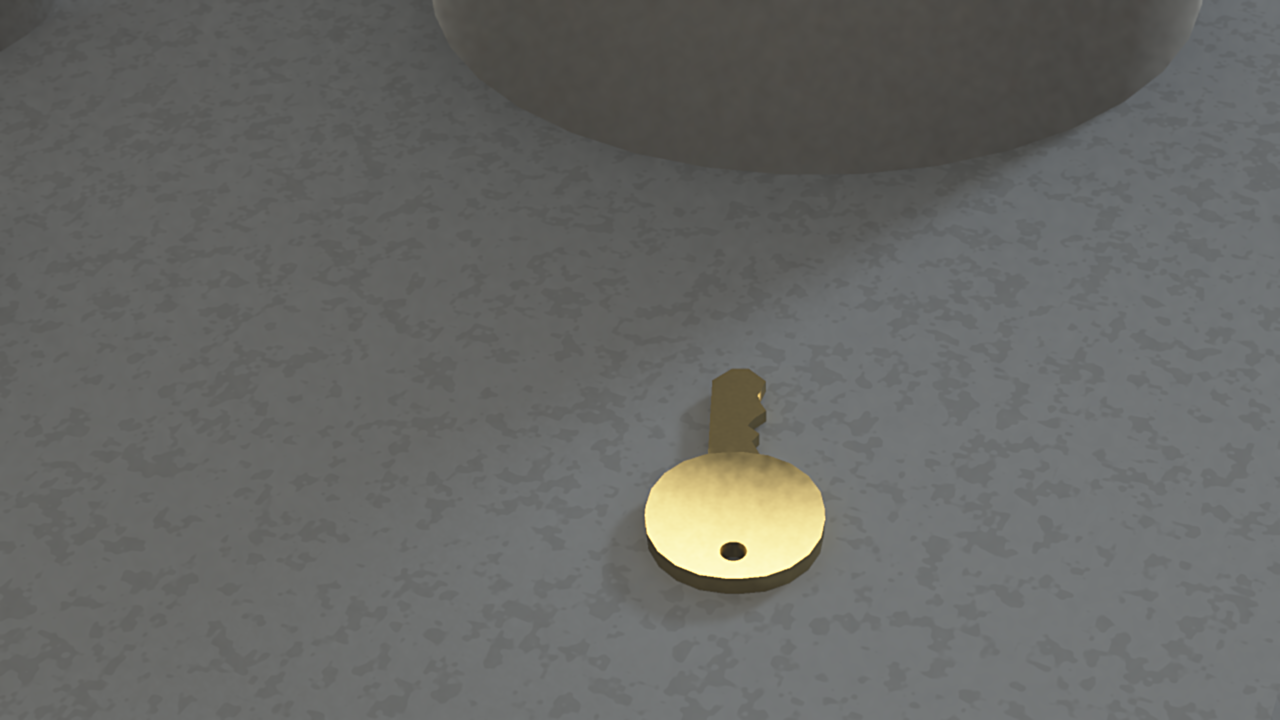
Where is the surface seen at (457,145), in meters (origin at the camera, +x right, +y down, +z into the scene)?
(-0.035, -0.041, 0.357)

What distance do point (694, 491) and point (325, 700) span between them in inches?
2.43

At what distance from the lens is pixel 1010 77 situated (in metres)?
0.337

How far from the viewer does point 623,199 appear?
1.119 ft

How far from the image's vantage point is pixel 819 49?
0.327 meters

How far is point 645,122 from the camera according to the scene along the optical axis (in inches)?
13.65

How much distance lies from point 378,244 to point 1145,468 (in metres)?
0.138

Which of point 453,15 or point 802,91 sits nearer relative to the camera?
point 802,91

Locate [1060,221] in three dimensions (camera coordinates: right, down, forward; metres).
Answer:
(0.074, -0.024, 0.331)

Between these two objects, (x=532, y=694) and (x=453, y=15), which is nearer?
(x=532, y=694)

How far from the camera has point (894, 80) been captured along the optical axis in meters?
0.332

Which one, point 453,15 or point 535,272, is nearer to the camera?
point 535,272

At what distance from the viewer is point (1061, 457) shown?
28.4 cm

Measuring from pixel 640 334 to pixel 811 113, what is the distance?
56 mm

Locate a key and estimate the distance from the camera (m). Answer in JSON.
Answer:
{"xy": [735, 504], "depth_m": 0.274}

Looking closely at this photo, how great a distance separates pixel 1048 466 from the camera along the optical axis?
0.928 feet

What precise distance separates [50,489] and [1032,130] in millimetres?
185

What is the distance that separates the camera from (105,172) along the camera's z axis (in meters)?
0.354
